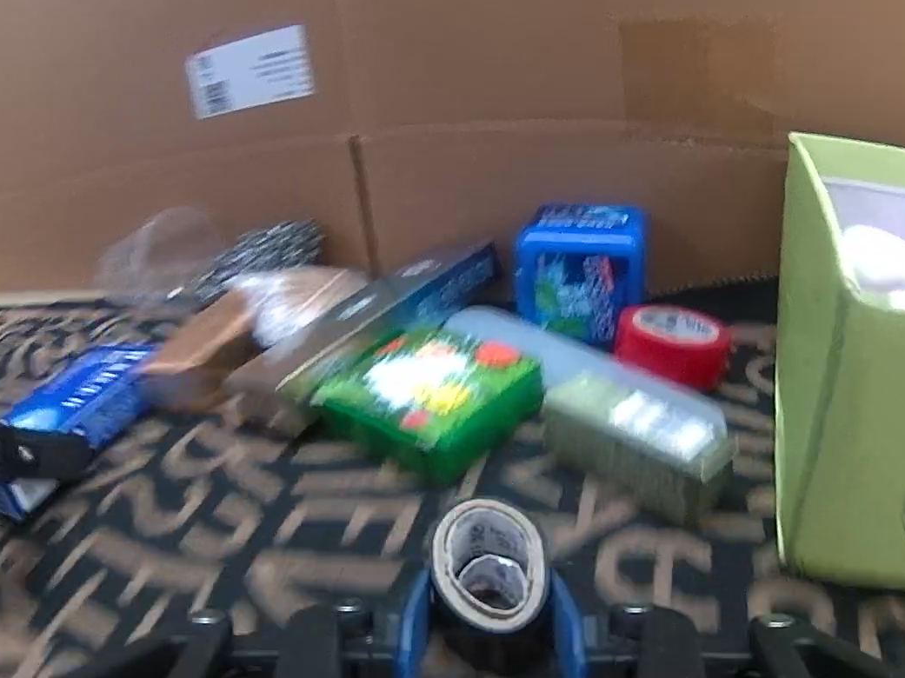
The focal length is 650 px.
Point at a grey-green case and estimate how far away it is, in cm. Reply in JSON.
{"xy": [637, 433], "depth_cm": 19.2}
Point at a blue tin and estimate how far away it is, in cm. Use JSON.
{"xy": [581, 272], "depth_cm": 26.4}
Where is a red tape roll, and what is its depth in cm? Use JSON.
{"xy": [672, 346], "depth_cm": 23.7}
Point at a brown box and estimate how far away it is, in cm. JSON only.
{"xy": [207, 359], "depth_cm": 25.9}
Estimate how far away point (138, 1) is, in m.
0.287
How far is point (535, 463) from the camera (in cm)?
21.9
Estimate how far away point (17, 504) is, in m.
0.200
